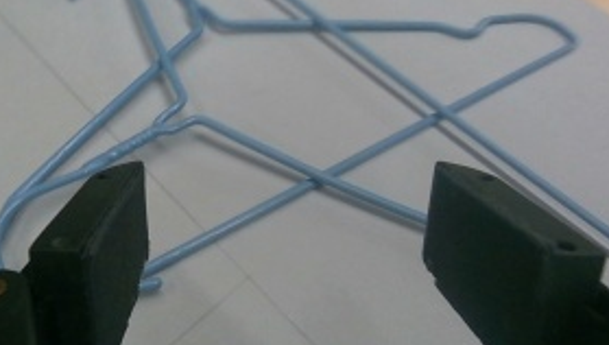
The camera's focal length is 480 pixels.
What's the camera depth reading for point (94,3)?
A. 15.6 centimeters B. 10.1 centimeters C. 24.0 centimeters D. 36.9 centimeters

C. 24.0 centimeters

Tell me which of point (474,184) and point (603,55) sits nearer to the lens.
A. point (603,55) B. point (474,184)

B. point (474,184)

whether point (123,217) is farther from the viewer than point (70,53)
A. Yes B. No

B. No

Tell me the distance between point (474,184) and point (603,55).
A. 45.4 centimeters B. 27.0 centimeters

B. 27.0 centimeters

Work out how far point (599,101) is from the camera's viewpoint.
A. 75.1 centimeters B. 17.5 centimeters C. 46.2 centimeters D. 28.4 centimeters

D. 28.4 centimeters

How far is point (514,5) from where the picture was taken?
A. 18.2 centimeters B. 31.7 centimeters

B. 31.7 centimeters

